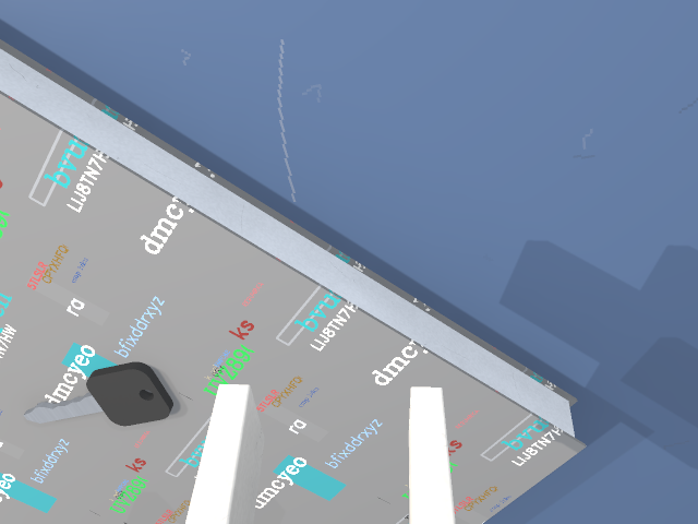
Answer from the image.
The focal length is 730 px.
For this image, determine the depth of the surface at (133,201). It's roughly 6.6 in from the lens.
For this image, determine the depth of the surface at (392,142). It's roughly 6.7 in from the lens.
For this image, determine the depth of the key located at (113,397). It's roughly 7.9 in from the lens.
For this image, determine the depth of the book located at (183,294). It's roughly 7.1 in from the lens.
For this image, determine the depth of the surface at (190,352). It's roughly 7.5 in from the lens.
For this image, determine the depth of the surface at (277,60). It's roughly 6.4 in from the lens.
